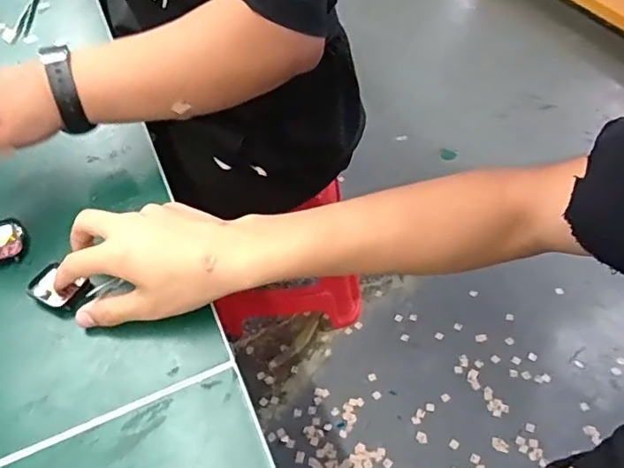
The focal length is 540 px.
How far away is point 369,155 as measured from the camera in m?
1.639

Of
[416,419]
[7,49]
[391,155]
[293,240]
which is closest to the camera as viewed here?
[293,240]

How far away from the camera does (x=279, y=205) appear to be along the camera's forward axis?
814 mm

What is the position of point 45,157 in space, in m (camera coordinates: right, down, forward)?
(-0.269, -0.077, 0.545)

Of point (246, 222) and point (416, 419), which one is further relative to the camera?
point (416, 419)

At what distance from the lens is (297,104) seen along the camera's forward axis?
0.751 m

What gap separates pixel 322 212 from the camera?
41.9 cm

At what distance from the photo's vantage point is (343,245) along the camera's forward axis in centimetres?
41.0

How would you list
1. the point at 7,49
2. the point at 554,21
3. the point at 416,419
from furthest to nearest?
1. the point at 554,21
2. the point at 416,419
3. the point at 7,49

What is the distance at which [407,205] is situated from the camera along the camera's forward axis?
1.362ft

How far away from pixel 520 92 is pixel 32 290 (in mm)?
1672

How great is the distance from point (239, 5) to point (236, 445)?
14.46 inches

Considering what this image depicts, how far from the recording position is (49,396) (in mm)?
388

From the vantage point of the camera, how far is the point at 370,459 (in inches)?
40.59

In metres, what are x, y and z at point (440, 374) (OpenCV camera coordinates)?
(0.272, 0.298, 1.140)

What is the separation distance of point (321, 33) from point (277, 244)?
0.252 m

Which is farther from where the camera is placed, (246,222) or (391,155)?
(391,155)

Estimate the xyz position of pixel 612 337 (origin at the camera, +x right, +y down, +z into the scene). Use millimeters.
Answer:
(630, 218, 1132)

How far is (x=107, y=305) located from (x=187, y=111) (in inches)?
8.23

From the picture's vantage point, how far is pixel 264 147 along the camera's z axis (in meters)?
0.768

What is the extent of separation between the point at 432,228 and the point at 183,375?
21.3 cm

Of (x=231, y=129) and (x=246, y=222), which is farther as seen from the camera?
(x=231, y=129)

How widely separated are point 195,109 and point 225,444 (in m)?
0.313
